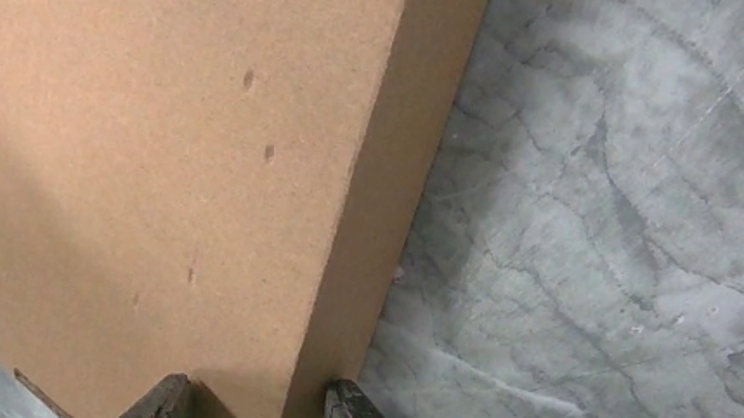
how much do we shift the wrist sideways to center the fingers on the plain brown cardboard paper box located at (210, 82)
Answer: 0.4 in to the left
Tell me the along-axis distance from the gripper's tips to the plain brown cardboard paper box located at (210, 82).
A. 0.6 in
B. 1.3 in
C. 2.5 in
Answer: B. 1.3 in
